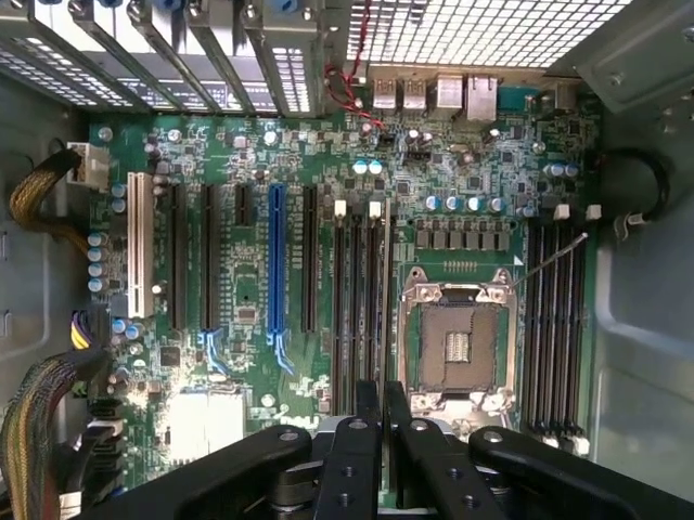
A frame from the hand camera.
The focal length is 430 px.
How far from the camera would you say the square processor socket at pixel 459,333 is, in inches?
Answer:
10.8 in
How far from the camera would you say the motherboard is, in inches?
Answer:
10.3 in
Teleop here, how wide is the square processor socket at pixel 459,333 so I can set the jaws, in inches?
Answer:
1.9 in
